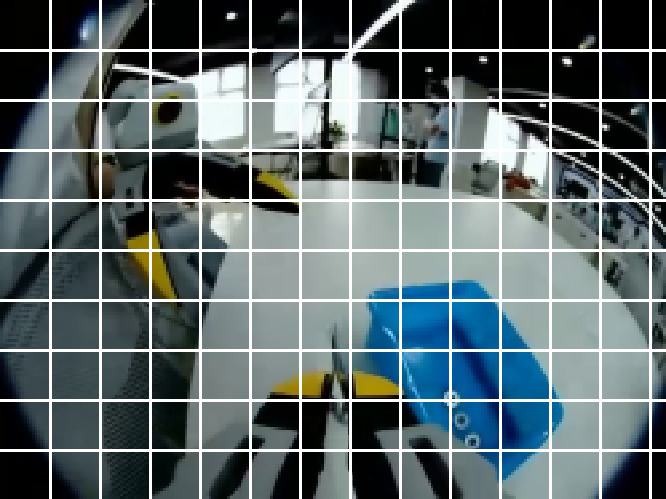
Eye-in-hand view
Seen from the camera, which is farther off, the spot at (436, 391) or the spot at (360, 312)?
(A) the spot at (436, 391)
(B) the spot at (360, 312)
B
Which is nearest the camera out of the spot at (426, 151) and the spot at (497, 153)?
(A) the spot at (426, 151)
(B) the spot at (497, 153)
A
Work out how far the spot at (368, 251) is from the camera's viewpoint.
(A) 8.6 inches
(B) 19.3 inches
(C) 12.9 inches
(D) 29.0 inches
C
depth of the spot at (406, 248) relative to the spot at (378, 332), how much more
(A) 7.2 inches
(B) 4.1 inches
A
